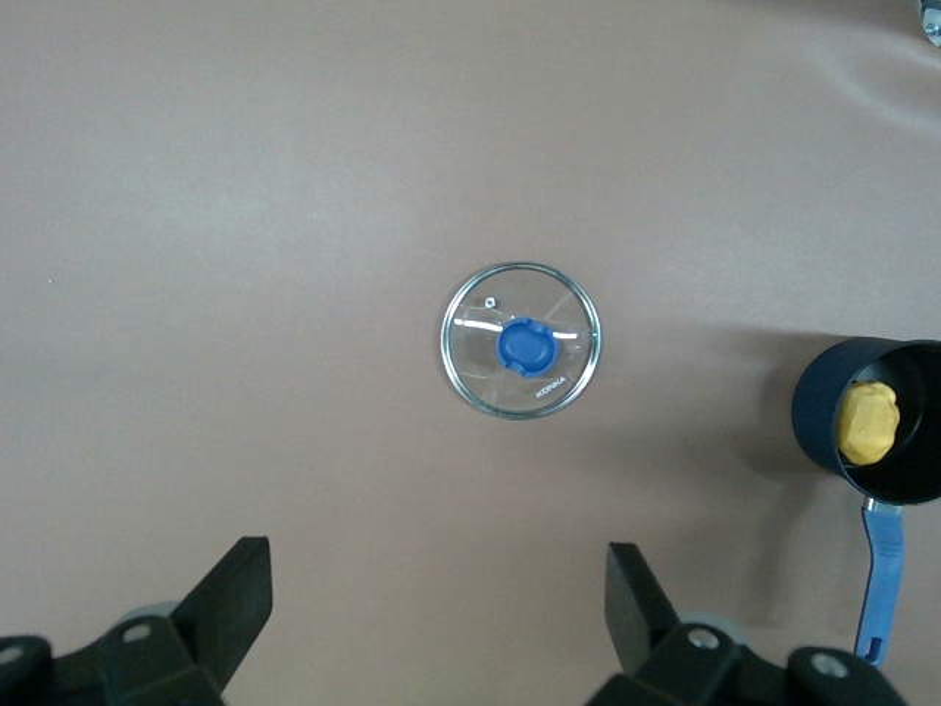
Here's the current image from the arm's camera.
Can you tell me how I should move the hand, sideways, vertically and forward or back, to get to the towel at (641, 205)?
I'd need a view that shows the towel, and this one doesn't.

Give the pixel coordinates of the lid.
(522, 340)

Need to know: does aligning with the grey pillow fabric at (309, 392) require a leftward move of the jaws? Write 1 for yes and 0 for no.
I'd need a view that shows the grey pillow fabric, and this one doesn't.

